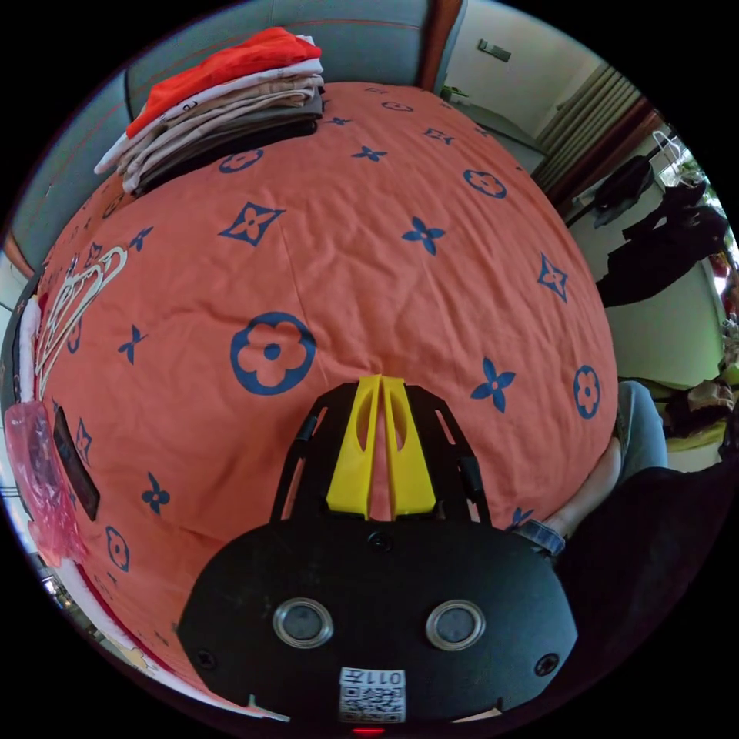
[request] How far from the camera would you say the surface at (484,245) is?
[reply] About 20.1 cm from the camera.
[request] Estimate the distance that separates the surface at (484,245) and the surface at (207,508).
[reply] 38.7 cm or so.
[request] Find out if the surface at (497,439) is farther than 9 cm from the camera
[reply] yes
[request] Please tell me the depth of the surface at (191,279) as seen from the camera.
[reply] Roughly 16.0 cm.
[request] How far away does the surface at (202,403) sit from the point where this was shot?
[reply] Its depth is about 14.8 cm.
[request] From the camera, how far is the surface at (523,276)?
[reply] I'd say 20.1 cm.
